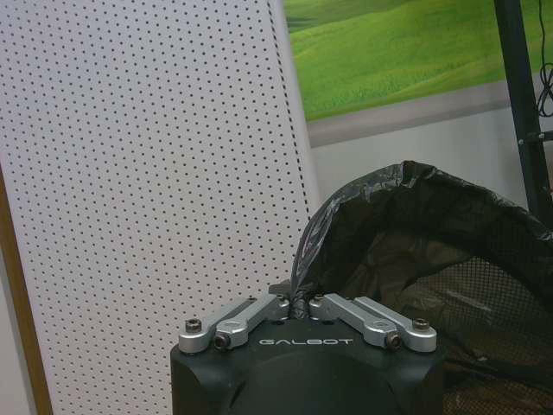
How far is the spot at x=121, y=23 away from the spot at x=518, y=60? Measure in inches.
~37.8in
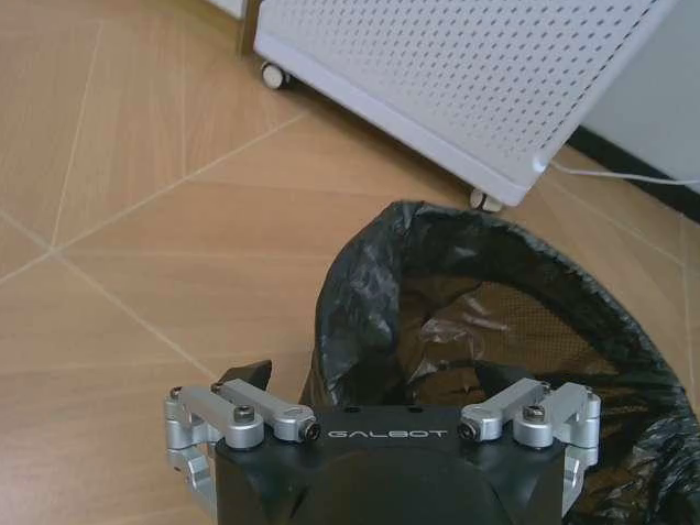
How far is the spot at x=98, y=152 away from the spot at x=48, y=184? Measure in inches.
~3.3in
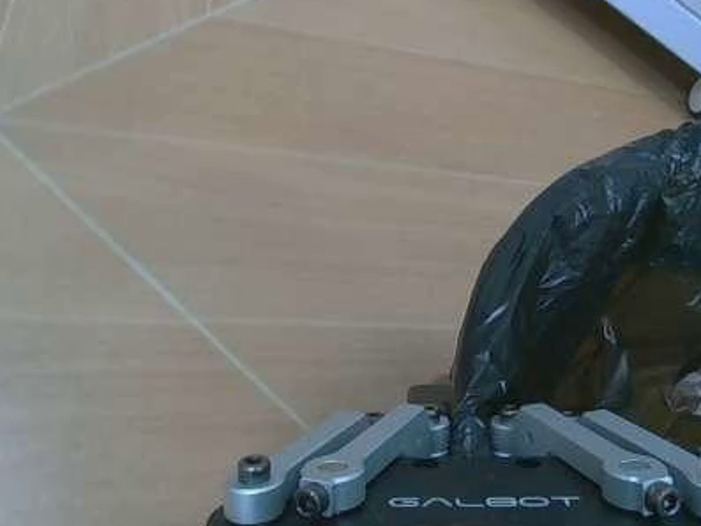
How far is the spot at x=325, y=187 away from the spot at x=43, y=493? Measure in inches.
~10.3in
